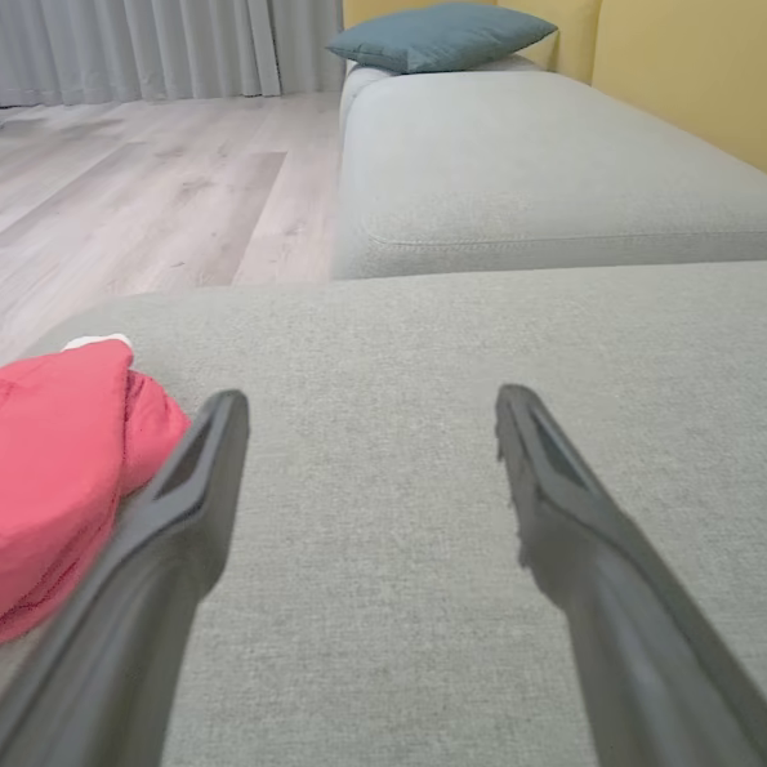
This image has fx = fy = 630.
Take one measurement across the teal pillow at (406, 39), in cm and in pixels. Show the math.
Actual size ≈ 64.1 cm
Edge pixels: (327, 44), (554, 30)
Size in the image = √((554 - 327)² + (44 - 30)²) = 227 px
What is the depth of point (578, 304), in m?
0.430
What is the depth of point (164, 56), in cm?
349.6
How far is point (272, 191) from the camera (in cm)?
197.3
